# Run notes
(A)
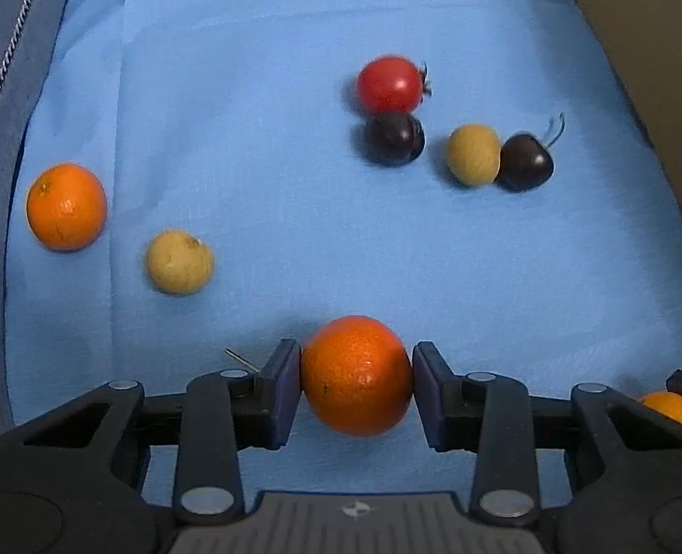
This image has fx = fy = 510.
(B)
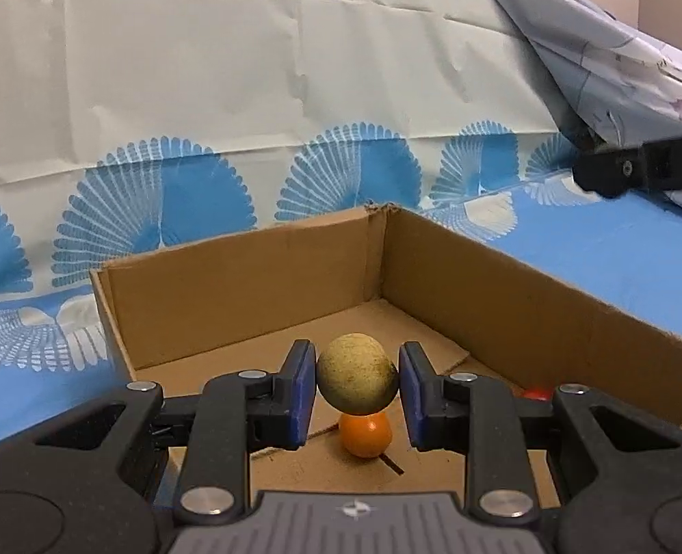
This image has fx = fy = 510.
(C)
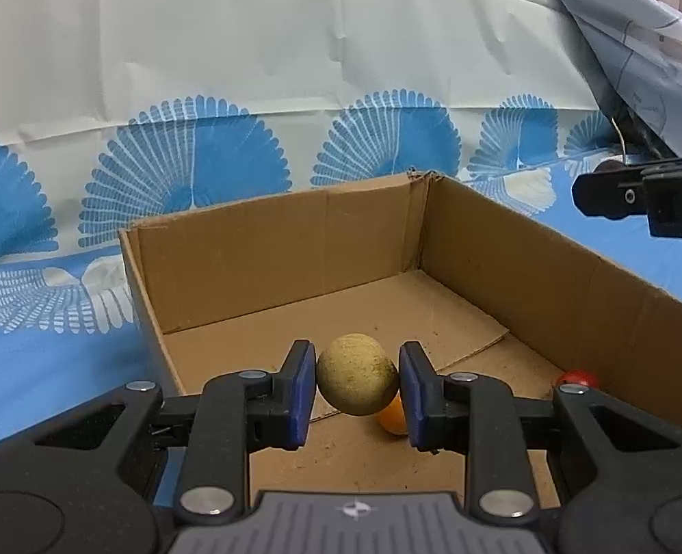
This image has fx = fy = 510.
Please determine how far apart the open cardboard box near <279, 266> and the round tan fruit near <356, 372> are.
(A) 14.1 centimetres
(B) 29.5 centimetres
B
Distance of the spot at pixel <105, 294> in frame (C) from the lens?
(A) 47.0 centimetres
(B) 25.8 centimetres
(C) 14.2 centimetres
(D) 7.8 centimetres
A
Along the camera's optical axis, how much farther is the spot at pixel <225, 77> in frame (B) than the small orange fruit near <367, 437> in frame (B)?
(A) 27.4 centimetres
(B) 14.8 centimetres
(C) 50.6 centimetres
A
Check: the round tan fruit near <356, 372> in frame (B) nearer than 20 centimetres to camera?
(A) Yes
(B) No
A
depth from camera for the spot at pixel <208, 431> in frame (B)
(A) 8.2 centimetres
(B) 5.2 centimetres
A
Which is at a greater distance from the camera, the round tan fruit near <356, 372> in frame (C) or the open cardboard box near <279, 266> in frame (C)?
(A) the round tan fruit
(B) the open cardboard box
B
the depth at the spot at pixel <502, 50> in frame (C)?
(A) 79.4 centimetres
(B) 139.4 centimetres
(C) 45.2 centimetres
A
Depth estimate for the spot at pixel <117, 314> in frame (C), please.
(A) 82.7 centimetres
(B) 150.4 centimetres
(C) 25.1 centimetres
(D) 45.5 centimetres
D
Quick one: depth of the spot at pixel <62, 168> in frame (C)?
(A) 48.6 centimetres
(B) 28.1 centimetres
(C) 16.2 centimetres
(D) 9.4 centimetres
A
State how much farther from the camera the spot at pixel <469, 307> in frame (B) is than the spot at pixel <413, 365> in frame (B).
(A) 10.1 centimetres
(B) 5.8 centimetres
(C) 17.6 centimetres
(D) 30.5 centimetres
D
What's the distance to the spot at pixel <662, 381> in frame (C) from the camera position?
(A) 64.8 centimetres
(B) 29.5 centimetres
B
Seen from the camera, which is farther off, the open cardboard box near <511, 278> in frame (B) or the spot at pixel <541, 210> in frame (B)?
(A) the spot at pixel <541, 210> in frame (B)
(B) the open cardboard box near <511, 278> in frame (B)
A
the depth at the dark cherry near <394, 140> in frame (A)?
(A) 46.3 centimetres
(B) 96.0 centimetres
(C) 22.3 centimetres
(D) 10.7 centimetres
C
